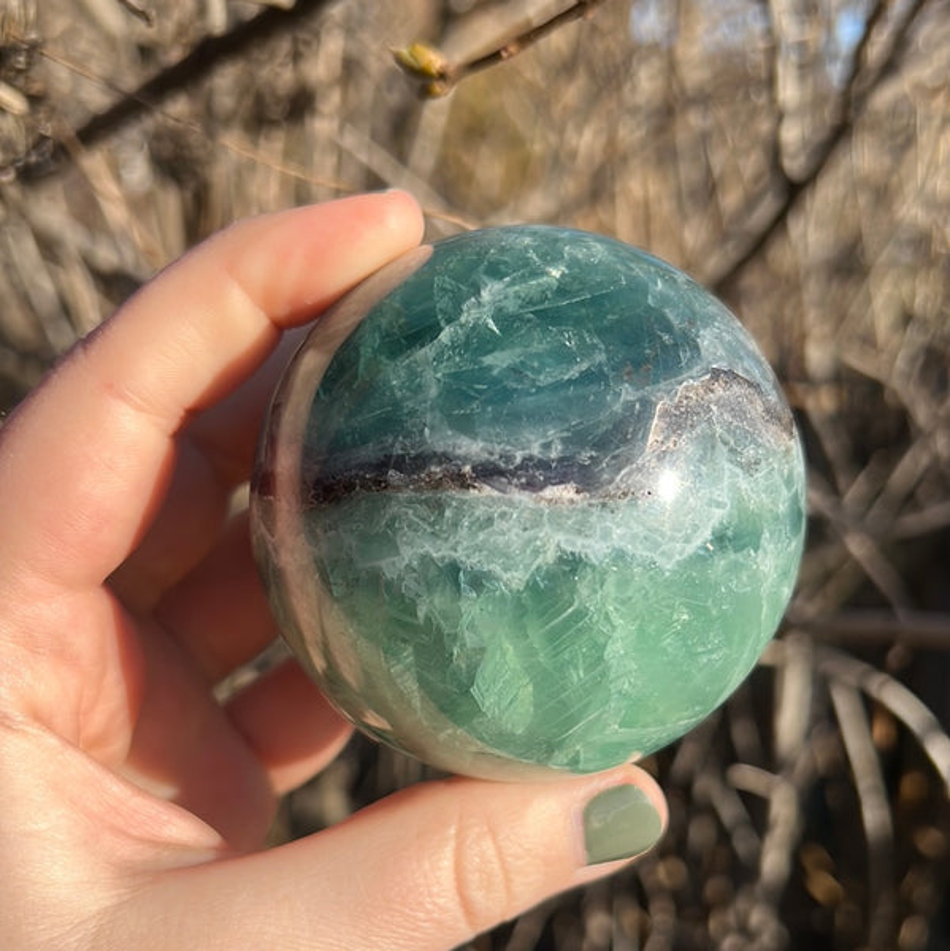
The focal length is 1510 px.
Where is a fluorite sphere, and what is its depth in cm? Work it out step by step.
Position in the image: (527, 503)
Opposite edges: (351, 717), (703, 294)
Apparent size = √((703 − 351)² + (717 − 294)²) = 550 px
Actual size ≈ 7.6 cm
Depth = focal length × actual size / apparent size = 1510 × 7.6 / 550 = 20.9 cm
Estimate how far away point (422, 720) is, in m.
0.213
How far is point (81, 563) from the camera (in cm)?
24.0
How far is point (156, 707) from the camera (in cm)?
27.3
